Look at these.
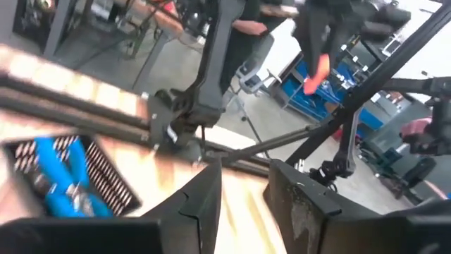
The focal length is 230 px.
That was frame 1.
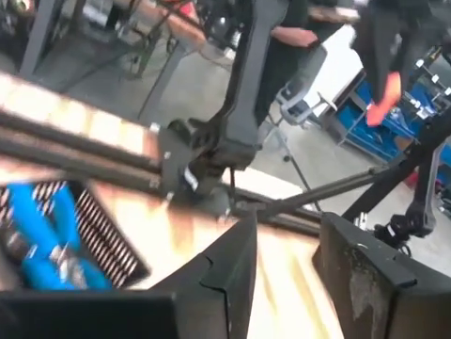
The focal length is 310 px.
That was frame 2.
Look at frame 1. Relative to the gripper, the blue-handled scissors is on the left.
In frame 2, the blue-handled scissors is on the left.
